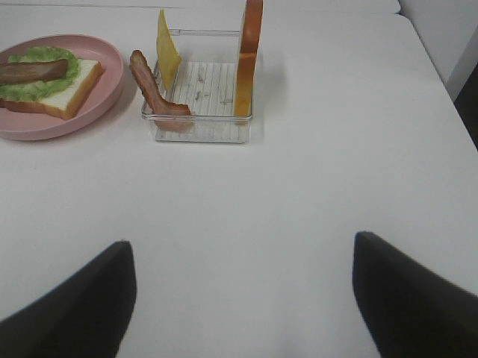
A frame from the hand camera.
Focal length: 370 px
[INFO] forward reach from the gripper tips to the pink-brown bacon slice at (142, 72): 350 mm
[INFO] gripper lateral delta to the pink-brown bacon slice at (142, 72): 106 mm to the left
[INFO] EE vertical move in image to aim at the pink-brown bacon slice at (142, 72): up
